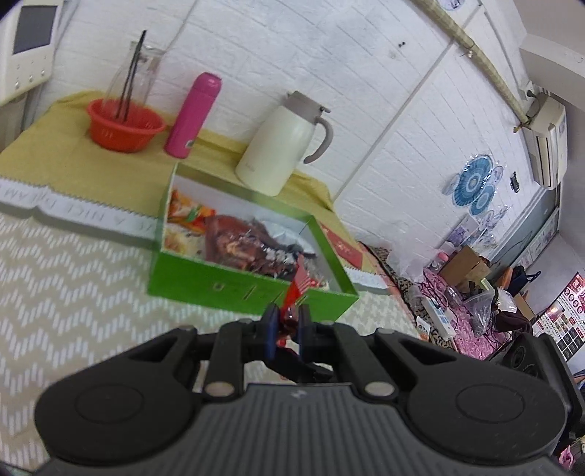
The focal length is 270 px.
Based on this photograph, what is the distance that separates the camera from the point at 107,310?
0.211 metres

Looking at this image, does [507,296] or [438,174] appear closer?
[438,174]

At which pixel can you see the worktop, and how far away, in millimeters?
(73,278), 204 millimeters

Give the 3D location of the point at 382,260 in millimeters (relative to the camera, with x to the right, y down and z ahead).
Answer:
(315, 64, 1025)

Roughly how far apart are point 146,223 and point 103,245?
3.27 inches

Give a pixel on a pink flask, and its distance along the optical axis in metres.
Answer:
(193, 115), 0.497 metres

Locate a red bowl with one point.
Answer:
(124,126)

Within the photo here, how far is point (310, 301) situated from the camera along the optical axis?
1.130 ft

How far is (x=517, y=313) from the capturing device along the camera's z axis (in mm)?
1334

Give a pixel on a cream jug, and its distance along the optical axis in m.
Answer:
(282, 147), 0.596 m

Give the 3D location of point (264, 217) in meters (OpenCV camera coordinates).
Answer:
(-0.067, -0.047, 0.487)

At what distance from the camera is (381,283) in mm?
641

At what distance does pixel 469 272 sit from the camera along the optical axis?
1.364 metres

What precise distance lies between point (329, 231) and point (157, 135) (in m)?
0.502

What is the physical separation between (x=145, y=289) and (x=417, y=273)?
3.462ft

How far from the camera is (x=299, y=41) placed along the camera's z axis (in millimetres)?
530

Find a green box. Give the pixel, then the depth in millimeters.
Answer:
(234, 289), 288 millimeters

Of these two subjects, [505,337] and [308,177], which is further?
[505,337]

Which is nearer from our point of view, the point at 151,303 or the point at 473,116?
the point at 151,303

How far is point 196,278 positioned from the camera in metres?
0.261

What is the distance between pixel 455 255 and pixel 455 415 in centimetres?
172.4

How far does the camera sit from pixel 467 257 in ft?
4.610
